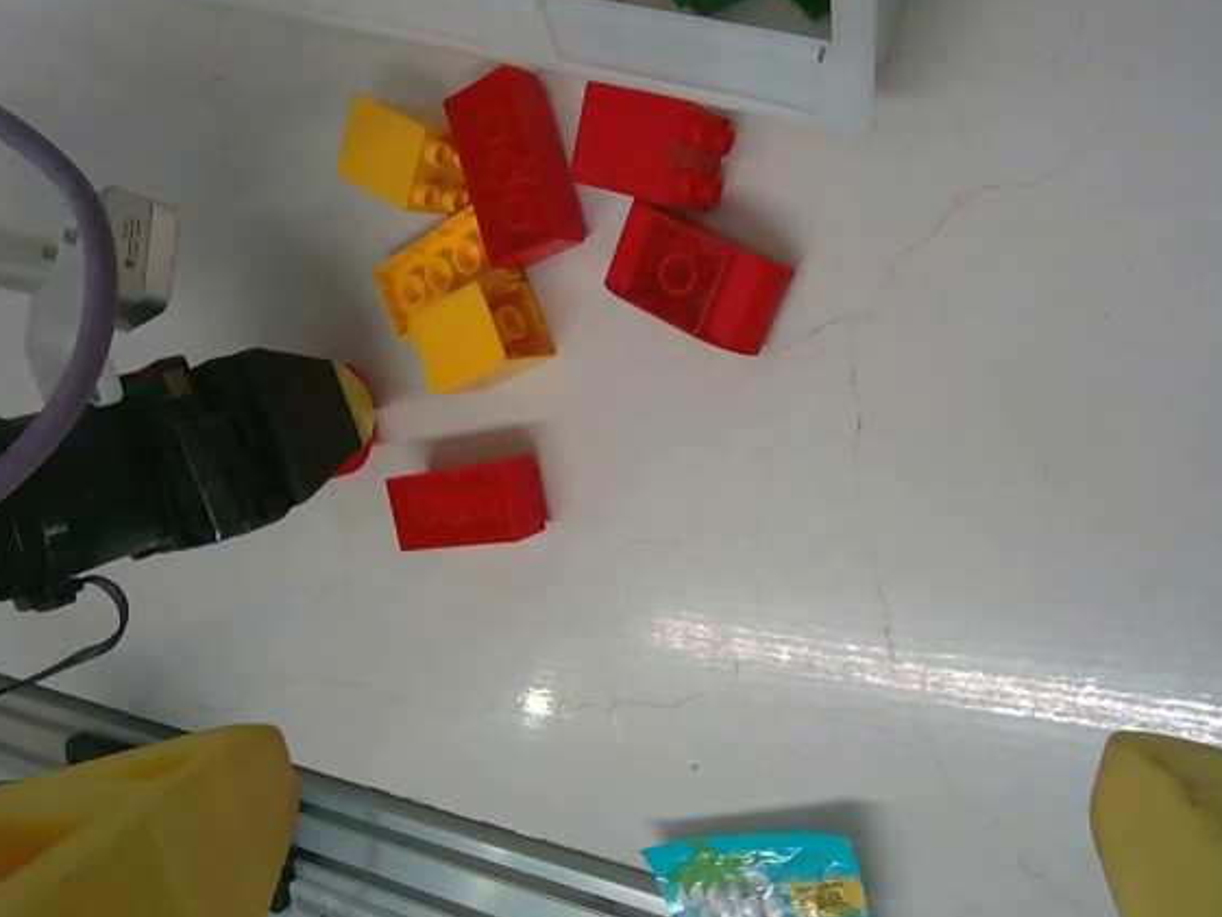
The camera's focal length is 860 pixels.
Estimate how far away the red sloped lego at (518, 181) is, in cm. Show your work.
True size ≈ 6.7 cm
Endpoints: (488, 75), (541, 259)
Apparent size = √((541 − 488)² + (259 − 75)²) = 191 px
Distance = focal length × true size / apparent size = 860 × 6.7 / 191 = 30.2 cm
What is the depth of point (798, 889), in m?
0.31
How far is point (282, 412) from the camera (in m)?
0.31
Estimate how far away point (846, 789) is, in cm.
31.0
